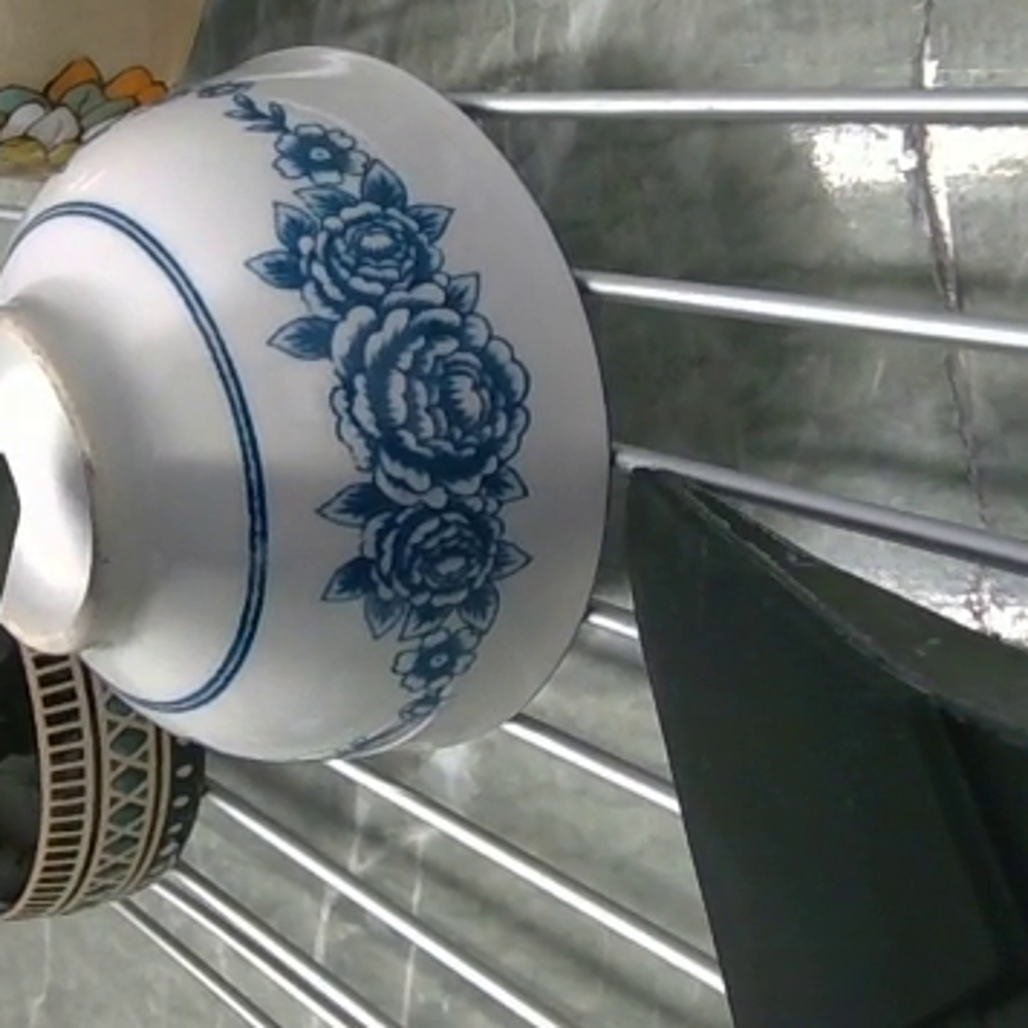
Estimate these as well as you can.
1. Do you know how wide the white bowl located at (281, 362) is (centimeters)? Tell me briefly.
The white bowl located at (281, 362) is approximately 8.2cm in width.
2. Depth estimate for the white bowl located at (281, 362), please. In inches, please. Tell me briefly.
The camera sees the white bowl located at (281, 362) at a depth of 5.4in.
